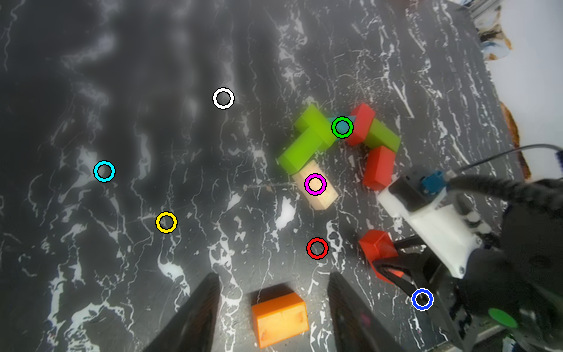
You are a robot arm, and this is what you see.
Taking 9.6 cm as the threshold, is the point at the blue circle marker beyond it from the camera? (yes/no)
yes

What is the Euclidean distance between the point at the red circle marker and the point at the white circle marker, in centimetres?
~23.8 cm

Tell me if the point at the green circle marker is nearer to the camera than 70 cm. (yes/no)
yes

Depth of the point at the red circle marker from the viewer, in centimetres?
~27.6 cm

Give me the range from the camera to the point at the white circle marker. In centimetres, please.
~27.7 cm

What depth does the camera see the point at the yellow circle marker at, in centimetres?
~22.7 cm

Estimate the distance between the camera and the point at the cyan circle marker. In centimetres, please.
~21.8 cm

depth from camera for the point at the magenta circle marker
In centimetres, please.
~26.3 cm

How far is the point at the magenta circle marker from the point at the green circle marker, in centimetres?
~9.7 cm

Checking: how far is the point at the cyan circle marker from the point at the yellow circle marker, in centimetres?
~8.4 cm

